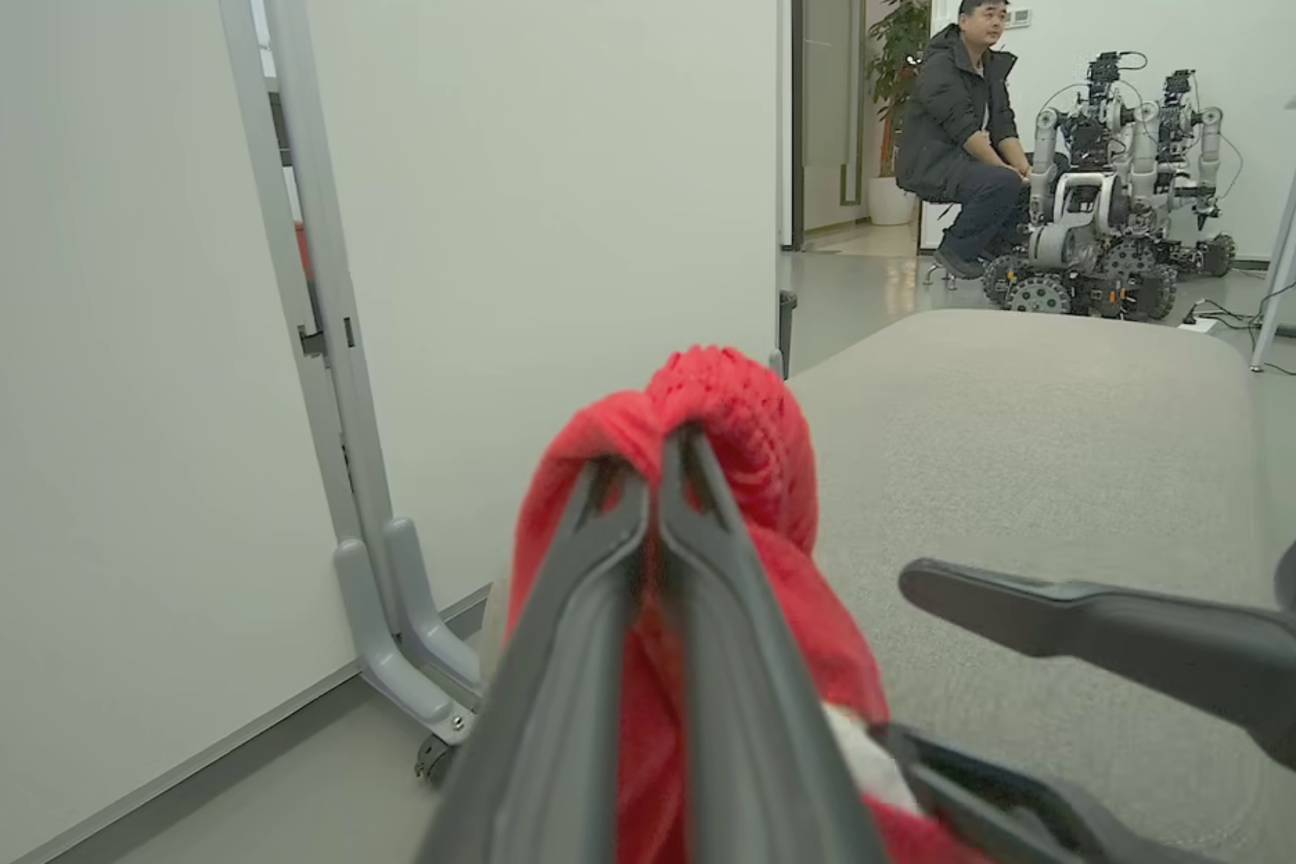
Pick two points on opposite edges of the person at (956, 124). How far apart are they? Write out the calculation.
Actual size ≈ 106.4 cm
Edge pixels: (943, 29), (977, 276)
Apparent size = √((977 − 943)² + (276 − 29)²) = 249 px
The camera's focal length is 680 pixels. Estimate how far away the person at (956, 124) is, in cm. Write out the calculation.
Depth = focal length × actual size / apparent size = 680 × 106.4 / 249 = 290.6 cm
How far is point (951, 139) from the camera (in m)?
2.924
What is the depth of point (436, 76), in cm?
80.9
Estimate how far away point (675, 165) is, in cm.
117.6
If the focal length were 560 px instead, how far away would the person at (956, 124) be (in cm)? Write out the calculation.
Depth = focal length × actual size / apparent size = 560 × 106.4 / 249 = 239.3 cm
